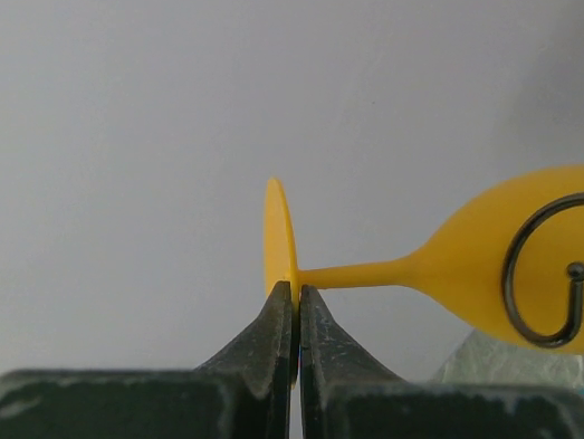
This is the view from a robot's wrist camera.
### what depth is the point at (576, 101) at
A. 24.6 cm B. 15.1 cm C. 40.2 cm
C

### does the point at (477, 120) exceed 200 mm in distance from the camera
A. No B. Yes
B

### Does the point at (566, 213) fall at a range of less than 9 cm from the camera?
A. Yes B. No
B

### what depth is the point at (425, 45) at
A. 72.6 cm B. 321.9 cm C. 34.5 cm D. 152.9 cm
C

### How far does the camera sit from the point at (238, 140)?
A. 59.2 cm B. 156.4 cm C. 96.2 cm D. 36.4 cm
D

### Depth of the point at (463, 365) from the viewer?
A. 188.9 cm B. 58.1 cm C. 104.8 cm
B

